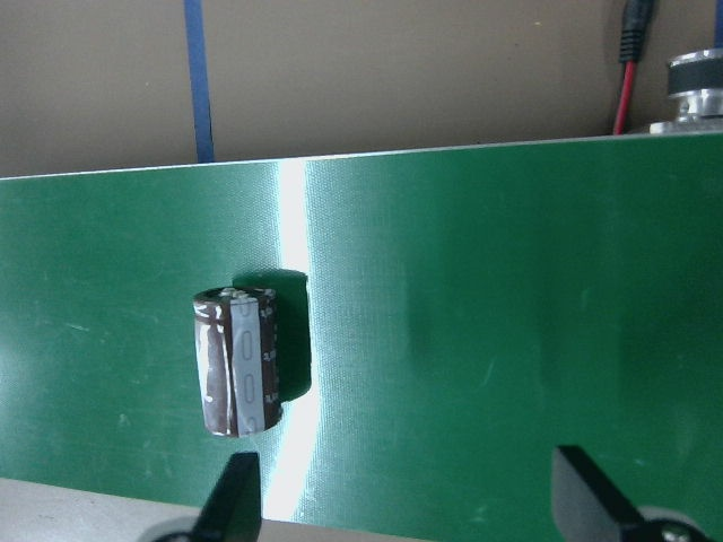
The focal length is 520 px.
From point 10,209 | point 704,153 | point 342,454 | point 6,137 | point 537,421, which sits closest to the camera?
point 704,153

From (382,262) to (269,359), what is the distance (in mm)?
58

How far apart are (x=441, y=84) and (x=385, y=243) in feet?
0.306

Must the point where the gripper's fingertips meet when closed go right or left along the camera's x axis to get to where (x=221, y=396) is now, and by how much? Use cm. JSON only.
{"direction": "left", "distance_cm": 6.6}

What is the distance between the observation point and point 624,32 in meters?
0.210

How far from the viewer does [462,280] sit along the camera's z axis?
0.185m

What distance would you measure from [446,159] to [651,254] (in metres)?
0.073

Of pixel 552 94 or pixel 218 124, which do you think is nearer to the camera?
pixel 552 94

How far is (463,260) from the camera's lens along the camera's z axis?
18.4cm

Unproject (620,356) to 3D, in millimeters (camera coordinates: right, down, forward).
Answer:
(85, 30, 175)

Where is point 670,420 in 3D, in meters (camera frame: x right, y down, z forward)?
(0.101, 0.051, 0.174)

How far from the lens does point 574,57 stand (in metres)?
0.222

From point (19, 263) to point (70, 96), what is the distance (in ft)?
0.377

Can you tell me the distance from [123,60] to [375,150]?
0.496 ft

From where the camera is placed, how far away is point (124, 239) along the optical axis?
0.221 meters

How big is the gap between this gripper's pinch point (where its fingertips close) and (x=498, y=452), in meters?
0.049

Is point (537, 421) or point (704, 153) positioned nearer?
point (704, 153)

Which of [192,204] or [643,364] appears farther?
[192,204]

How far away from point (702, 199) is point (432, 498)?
141 mm

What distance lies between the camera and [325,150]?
26.0cm

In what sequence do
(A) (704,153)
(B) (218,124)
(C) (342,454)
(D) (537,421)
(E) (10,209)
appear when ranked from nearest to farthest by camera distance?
1. (A) (704,153)
2. (D) (537,421)
3. (C) (342,454)
4. (E) (10,209)
5. (B) (218,124)

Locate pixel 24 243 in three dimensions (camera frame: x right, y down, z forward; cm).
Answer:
(-15.5, -1.1, 23.4)

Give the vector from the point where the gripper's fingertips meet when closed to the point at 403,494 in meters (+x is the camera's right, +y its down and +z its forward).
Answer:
(0.003, 0.028, 0.044)

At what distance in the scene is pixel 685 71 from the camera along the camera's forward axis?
0.179 m

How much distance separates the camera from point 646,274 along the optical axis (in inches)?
6.65

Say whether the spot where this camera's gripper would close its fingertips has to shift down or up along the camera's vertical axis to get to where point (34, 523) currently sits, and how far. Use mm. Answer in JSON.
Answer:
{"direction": "down", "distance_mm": 122}

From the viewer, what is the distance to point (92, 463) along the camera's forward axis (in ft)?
0.804
